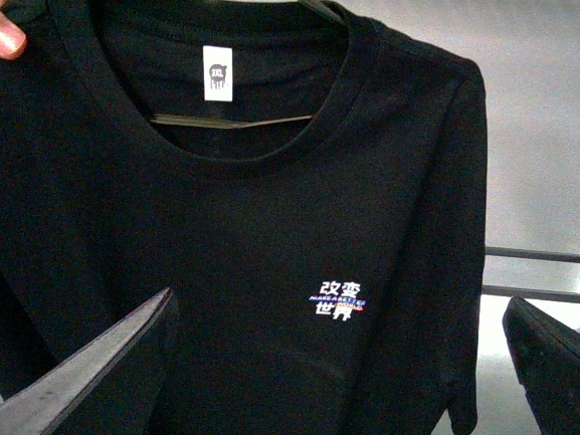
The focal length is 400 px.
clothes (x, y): <282, 214>
